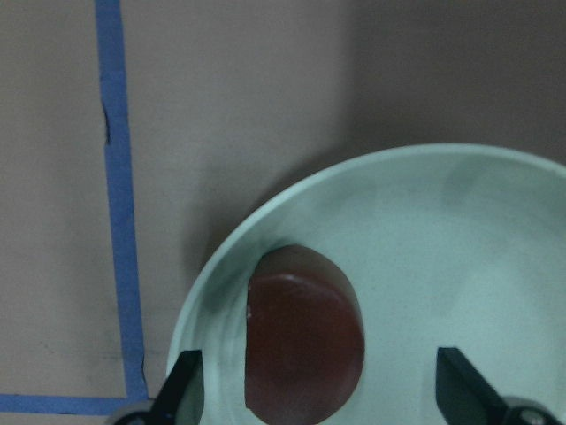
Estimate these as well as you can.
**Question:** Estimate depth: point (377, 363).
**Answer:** 0.179 m

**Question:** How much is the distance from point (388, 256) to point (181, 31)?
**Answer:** 0.118 m

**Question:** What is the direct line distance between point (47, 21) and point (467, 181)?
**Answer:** 0.165 m

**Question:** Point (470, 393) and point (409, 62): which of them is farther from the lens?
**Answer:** point (409, 62)

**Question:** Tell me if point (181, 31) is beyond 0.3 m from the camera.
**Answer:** no

